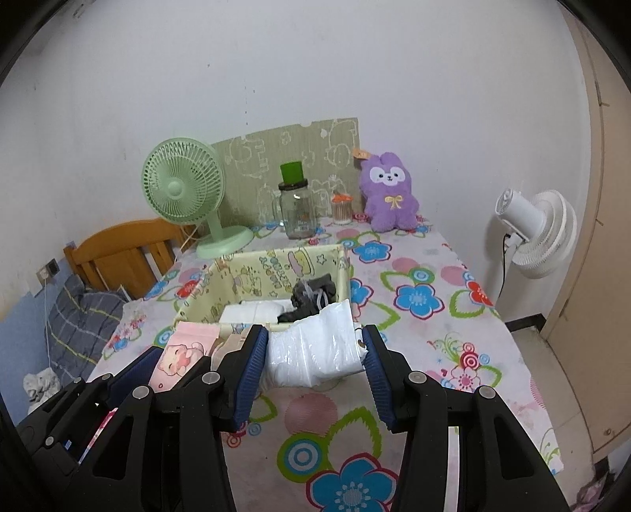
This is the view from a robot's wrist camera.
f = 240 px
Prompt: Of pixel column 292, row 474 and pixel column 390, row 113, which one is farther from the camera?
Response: Pixel column 390, row 113.

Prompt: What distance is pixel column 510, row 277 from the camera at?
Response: 78.7 cm.

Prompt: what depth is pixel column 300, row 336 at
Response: 11.3 cm.

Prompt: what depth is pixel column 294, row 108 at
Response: 54.3 cm.

